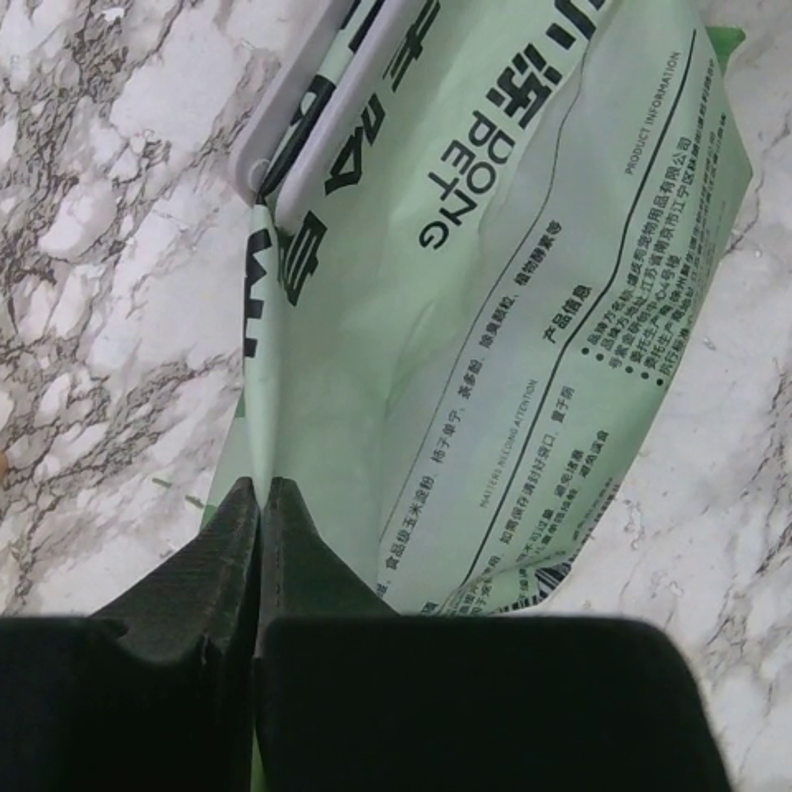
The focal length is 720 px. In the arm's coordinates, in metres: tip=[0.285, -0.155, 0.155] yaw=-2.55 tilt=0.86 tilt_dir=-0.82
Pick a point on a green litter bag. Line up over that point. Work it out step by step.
Green litter bag: at (507, 174)
Where the gripper would land: (343, 441)
Offset right in the image ≈ 0.052 m
Offset up in the image ≈ 0.072 m
Image right, in the arm's axes = (cos(yaw), sin(yaw)) = (cos(-2.55), sin(-2.55)) = (-0.830, -0.558)
Image up, in the arm's axes = (-sin(yaw), cos(yaw)) = (0.558, -0.830)
Move = offset right × image right + offset up × image up = 0.052 × (-0.830, -0.558) + 0.072 × (0.558, -0.830) = (-0.003, -0.089) m
New position = tip + move = (0.285, -0.155) + (-0.003, -0.089) = (0.282, -0.244) m
Length of the move = √((-0.003)² + (-0.089)²) = 0.089 m
Lined up to begin with (within 0.02 m)? 0.089 ≥ 0.02, so no
